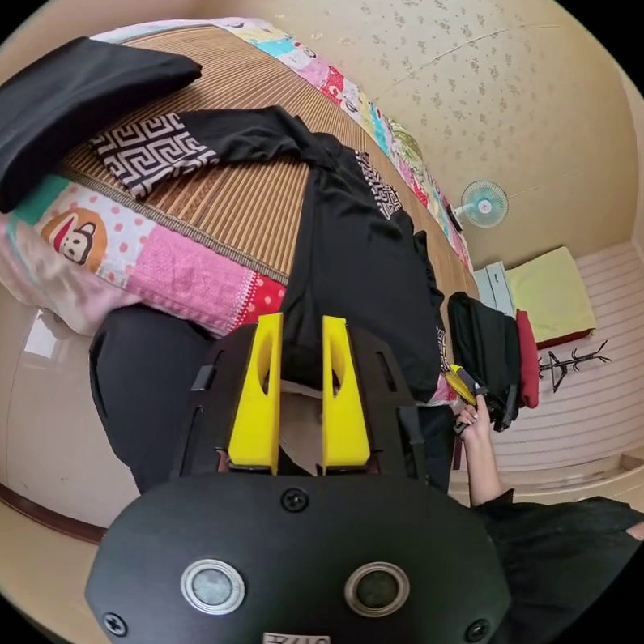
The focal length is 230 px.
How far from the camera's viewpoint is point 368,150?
725mm

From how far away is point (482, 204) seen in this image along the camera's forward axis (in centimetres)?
138.5

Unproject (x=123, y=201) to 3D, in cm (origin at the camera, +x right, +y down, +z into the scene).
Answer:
(-21.6, -13.5, 17.1)

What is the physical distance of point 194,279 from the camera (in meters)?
0.226

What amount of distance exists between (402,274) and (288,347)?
0.403 m

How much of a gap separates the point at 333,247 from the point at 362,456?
1.217 ft

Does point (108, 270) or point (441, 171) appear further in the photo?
point (441, 171)

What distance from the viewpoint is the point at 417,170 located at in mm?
1192

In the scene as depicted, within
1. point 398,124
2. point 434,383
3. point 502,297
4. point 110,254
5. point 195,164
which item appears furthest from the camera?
point 502,297

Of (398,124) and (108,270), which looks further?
(398,124)

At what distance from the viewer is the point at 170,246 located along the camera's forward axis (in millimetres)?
208

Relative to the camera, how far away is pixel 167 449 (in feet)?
0.608

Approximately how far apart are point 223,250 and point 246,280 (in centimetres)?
4.7

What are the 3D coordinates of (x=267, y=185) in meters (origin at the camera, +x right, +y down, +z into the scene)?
(-0.086, -0.223, 0.331)

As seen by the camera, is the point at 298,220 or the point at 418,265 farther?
the point at 418,265

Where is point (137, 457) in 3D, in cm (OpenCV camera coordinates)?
(-19.4, 14.6, 16.8)

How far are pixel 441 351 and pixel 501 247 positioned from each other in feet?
7.346

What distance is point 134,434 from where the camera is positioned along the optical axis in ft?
0.564

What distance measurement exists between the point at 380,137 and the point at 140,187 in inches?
47.44

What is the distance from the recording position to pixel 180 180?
0.739 feet

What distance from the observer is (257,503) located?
0.145 feet

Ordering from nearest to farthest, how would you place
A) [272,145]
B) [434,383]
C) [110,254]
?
[110,254] < [272,145] < [434,383]

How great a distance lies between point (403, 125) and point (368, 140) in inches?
35.02
